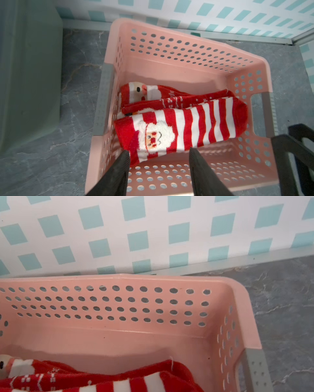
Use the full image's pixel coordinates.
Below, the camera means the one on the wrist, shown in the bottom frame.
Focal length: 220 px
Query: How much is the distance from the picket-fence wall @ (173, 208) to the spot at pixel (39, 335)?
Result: ~0.255 meters
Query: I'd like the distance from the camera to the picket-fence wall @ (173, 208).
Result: Roughly 0.323 meters from the viewpoint.
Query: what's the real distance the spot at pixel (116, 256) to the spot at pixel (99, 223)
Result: Somewhere around 0.064 meters.
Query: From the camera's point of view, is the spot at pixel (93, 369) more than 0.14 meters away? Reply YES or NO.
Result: YES
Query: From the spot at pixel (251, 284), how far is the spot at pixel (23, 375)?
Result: Just about 0.298 meters.
